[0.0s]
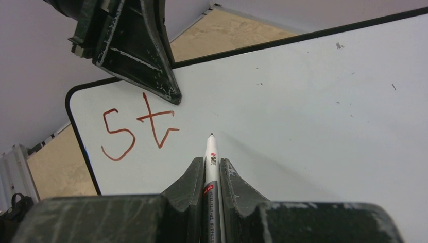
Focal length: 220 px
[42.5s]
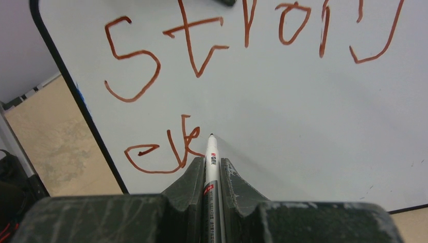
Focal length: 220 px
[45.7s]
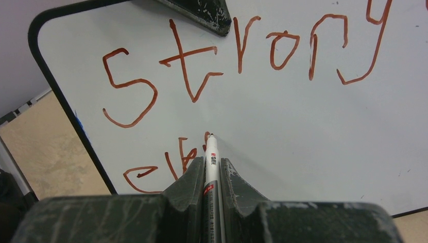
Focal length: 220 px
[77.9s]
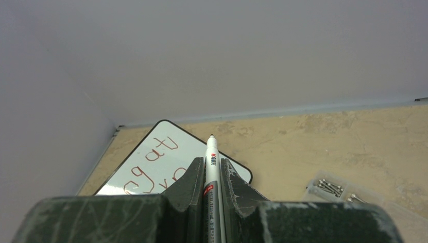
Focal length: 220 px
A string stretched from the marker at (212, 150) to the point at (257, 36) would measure 524 mm.
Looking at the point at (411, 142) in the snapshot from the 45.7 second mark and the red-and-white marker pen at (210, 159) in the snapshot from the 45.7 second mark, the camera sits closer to the red-and-white marker pen at (210, 159) in the snapshot from the 45.7 second mark.
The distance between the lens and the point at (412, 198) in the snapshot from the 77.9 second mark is 454 mm.
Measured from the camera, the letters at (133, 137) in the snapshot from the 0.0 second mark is 241 mm away.
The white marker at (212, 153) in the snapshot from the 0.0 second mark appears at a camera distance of 138 mm.
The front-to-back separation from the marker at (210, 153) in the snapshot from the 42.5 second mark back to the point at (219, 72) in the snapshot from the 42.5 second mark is 26 mm.
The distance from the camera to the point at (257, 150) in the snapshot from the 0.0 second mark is 220 mm.
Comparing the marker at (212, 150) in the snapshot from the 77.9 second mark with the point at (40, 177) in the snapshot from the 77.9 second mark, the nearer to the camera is the marker at (212, 150) in the snapshot from the 77.9 second mark.
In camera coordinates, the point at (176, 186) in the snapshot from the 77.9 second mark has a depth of 91 mm.
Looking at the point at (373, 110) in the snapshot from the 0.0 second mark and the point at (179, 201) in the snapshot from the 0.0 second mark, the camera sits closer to the point at (179, 201) in the snapshot from the 0.0 second mark.
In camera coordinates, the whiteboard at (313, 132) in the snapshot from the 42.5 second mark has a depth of 201 mm.
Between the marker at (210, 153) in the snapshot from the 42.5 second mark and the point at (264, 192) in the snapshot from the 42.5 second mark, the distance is 115 mm.
